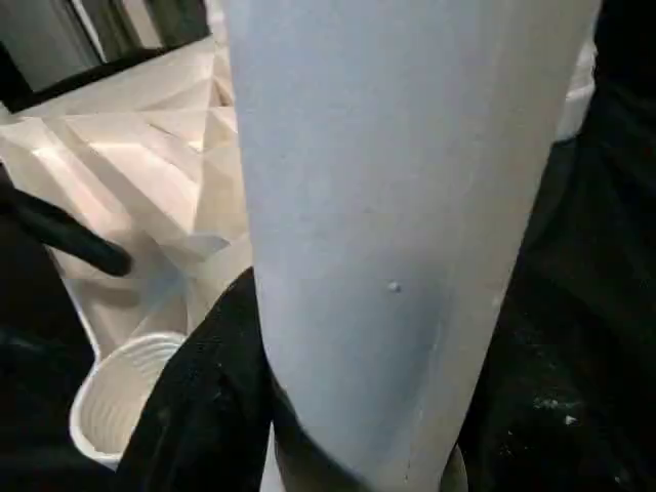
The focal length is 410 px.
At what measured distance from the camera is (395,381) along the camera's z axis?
0.061 meters

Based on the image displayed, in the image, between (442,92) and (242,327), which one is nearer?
(442,92)

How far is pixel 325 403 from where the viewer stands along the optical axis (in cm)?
6.7

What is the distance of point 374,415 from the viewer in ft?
0.215

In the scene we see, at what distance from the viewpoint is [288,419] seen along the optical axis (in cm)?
7.5

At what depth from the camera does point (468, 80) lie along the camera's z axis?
0.132 feet

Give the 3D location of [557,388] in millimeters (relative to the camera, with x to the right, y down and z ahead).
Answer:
(36, 21, 62)

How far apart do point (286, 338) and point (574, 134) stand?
1.090 ft

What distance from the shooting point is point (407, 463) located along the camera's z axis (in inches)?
2.84

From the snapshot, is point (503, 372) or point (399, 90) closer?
point (399, 90)

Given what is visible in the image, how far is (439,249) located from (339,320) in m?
0.017

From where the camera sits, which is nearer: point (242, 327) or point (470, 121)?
point (470, 121)

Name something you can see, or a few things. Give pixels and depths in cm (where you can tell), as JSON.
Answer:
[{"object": "socket", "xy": [128, 394]}, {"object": "leg", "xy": [400, 205], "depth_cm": 4.7}]

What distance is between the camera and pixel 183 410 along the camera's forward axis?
60mm

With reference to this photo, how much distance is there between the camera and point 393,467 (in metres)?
0.072

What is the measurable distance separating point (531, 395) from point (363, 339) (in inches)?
1.15

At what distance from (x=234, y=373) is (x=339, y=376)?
18 millimetres

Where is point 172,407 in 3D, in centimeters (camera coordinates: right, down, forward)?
(-2.3, 2.4, 6.1)
